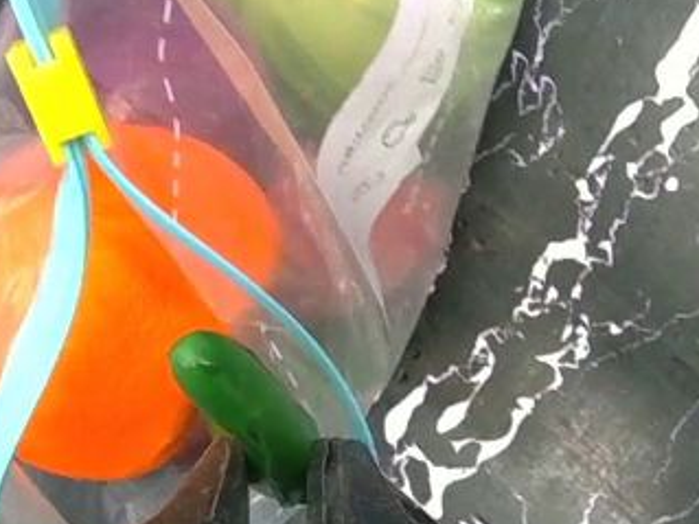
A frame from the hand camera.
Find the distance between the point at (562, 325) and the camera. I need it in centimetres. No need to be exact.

33 centimetres

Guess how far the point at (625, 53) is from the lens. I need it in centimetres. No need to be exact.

33 centimetres

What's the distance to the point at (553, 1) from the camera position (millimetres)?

333 millimetres

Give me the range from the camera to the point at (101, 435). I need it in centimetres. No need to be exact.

18 centimetres

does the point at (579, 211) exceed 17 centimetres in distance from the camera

yes

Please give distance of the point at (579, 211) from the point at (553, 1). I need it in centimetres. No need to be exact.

7 centimetres

